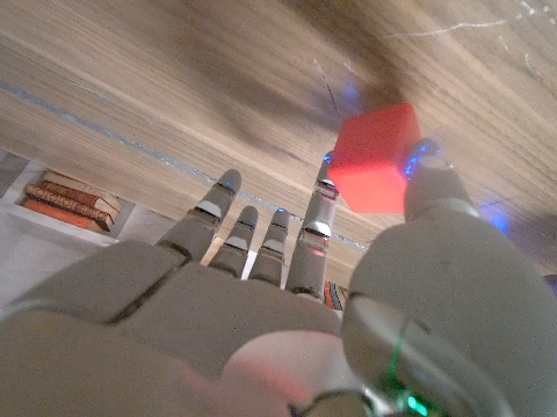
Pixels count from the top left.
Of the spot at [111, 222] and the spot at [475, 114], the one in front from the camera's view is the spot at [475, 114].
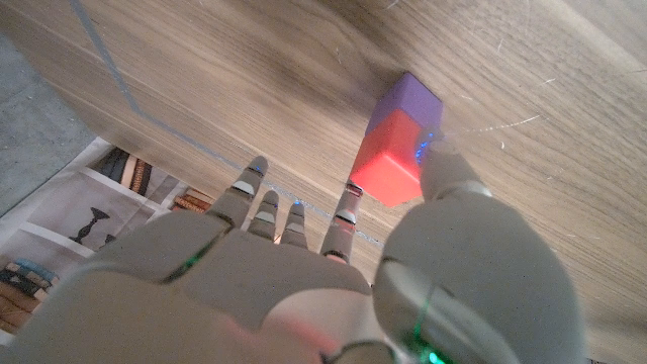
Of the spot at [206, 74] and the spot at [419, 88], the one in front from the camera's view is the spot at [419, 88].
